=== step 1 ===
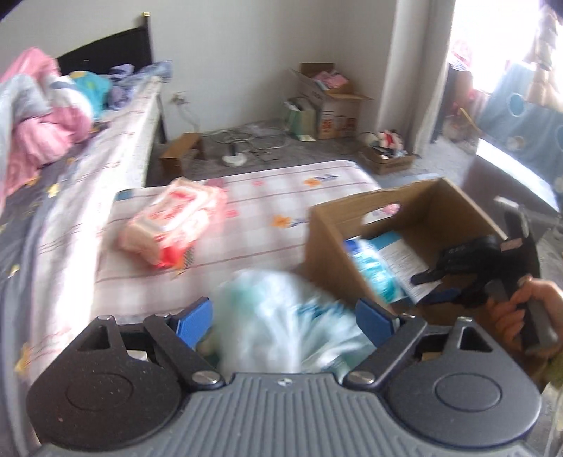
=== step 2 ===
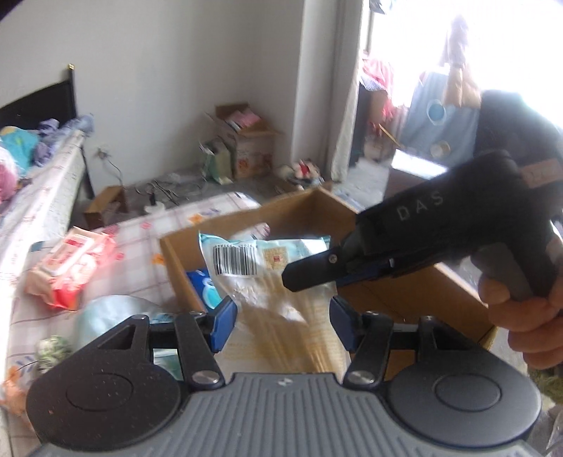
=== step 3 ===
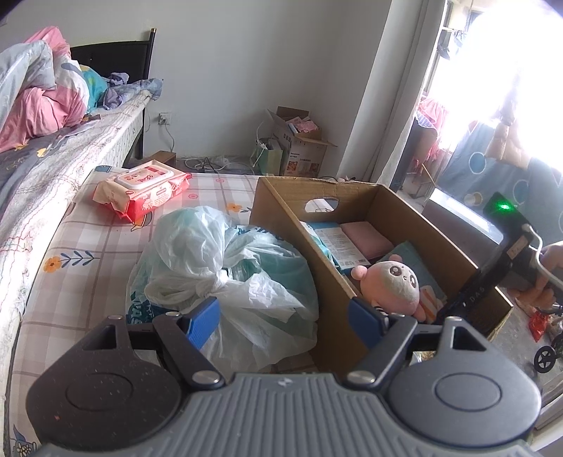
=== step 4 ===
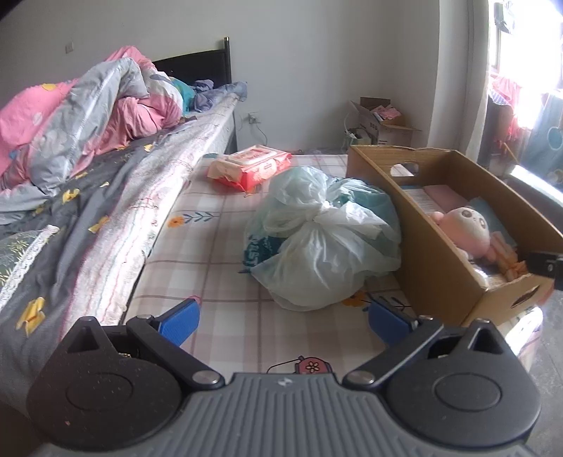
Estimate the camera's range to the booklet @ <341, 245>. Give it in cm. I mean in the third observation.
Around 48.0cm.
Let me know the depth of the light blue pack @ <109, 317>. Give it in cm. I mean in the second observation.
Around 21.7cm.
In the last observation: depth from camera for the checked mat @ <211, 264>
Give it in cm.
Around 39.5cm.
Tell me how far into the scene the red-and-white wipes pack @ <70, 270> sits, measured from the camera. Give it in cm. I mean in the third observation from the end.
Around 33.3cm.
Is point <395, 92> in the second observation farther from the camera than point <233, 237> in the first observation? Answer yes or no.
Yes.
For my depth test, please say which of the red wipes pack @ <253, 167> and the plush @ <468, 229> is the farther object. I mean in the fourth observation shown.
The red wipes pack.
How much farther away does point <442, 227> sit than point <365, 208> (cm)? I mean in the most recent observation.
Around 6.3cm.
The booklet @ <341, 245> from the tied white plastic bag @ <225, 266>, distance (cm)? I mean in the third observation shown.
Around 27.7cm.
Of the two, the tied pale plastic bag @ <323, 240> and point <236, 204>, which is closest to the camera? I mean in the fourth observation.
The tied pale plastic bag @ <323, 240>.
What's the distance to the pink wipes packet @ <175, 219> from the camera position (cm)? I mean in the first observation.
Around 40.3cm.
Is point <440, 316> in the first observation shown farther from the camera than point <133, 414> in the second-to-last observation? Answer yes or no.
Yes.
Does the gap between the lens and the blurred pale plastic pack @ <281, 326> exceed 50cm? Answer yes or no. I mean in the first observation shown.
No.
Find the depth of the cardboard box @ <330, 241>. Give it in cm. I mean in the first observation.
Around 31.0cm.
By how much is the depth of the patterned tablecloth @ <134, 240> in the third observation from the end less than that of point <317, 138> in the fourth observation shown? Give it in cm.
157.3cm.
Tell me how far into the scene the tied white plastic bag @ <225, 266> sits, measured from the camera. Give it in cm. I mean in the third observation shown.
Around 25.8cm.
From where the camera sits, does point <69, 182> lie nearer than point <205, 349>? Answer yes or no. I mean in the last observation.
No.
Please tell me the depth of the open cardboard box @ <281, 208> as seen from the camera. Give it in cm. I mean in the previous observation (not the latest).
Around 34.8cm.
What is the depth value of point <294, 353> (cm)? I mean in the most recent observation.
Around 28.0cm.
